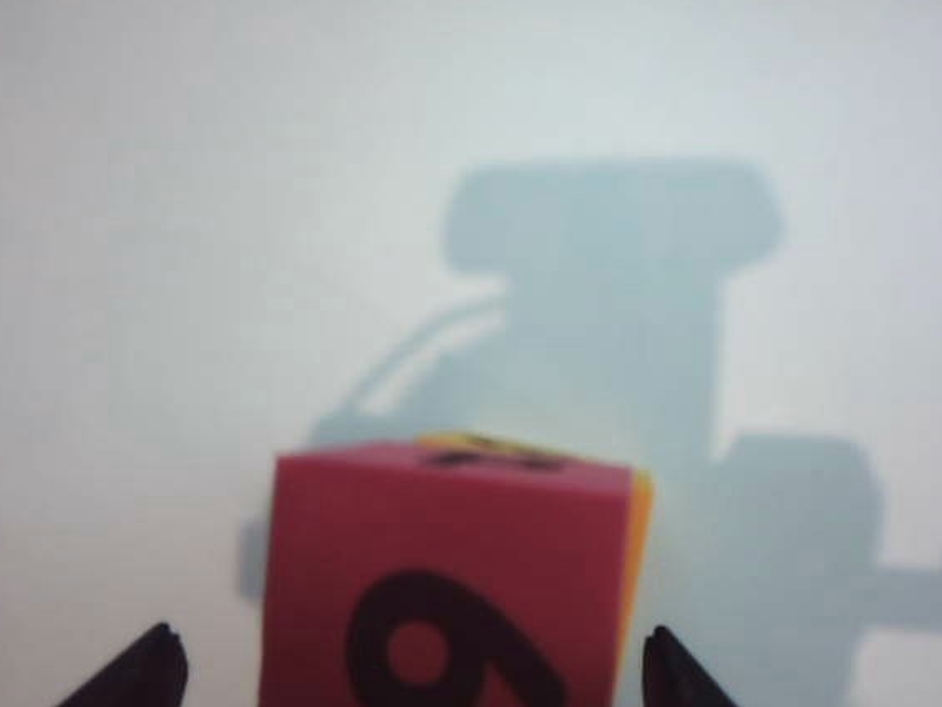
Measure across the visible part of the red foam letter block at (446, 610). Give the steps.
True span ≈ 4.6 cm
Endpoints: (265, 597), (618, 624)
Apparent span = √((618 - 265)² + (624 - 597)²) = 354 px
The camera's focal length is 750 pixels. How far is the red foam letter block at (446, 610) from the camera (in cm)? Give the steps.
Depth = focal length · true span / apparent span = 750 · 4.6 / 354 = 9.7 cm
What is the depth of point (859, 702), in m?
0.179
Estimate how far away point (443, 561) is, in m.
0.097
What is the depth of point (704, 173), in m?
0.189
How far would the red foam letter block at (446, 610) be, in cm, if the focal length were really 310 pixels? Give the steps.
Depth = focal length · true span / apparent span = 310 · 4.6 / 354 = 4.0 cm
